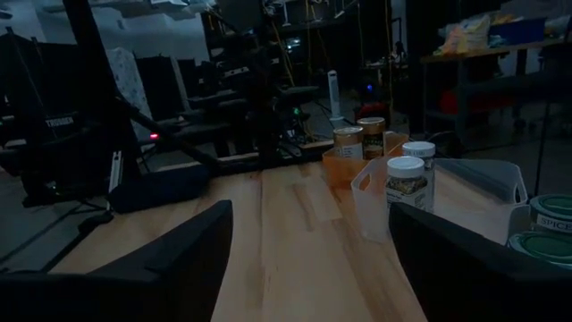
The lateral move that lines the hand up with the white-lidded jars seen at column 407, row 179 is 13.4 cm to the right.
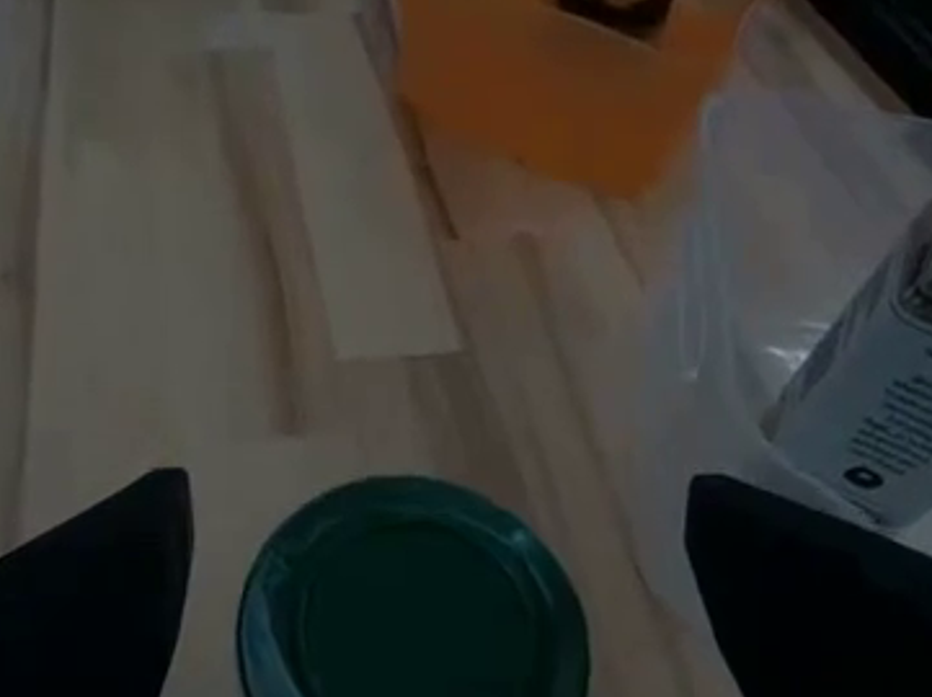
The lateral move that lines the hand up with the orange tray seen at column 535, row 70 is 4.9 cm to the right.
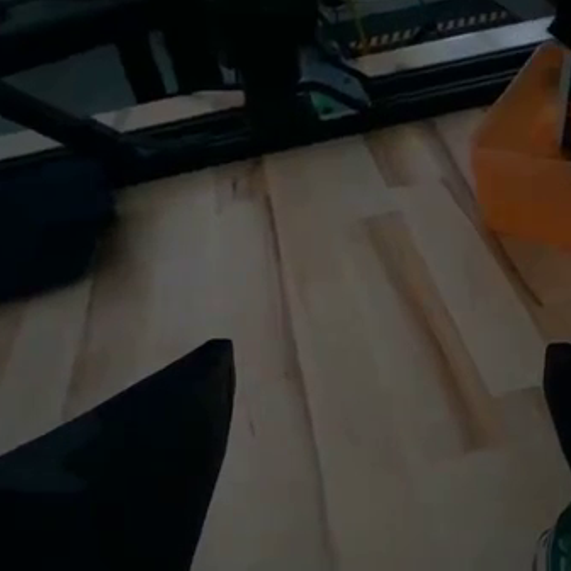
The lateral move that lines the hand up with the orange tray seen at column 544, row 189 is 11.1 cm to the right.
